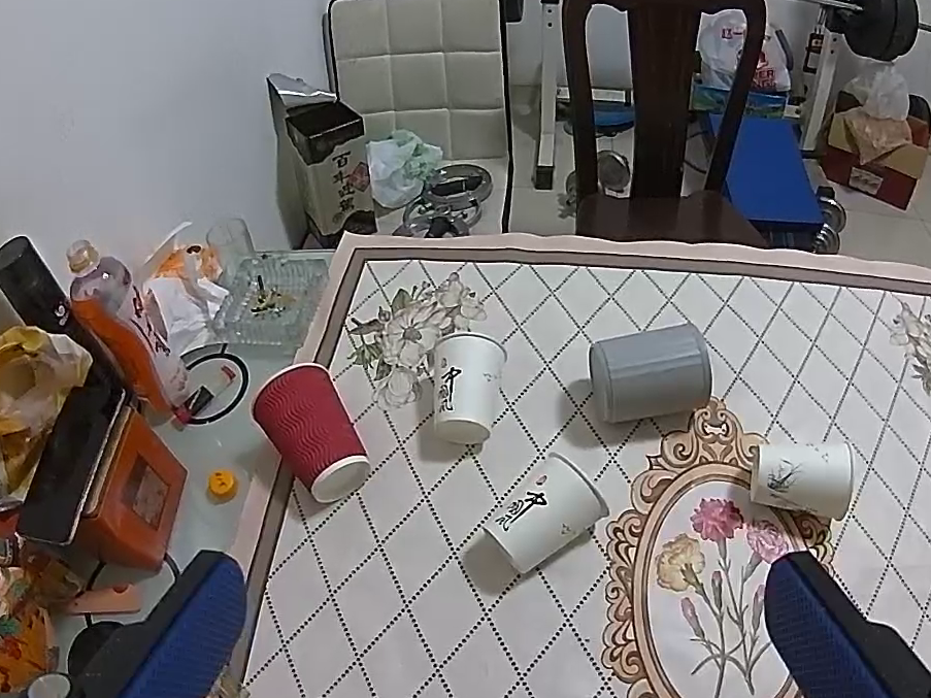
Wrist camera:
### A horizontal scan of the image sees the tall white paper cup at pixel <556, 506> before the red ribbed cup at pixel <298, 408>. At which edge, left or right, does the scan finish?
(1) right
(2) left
2

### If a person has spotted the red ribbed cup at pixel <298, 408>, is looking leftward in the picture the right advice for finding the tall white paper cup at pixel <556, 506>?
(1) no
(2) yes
1

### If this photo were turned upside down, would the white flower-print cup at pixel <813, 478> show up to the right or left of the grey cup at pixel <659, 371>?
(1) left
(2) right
1

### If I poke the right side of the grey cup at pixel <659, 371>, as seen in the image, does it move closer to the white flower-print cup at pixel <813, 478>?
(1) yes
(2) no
2

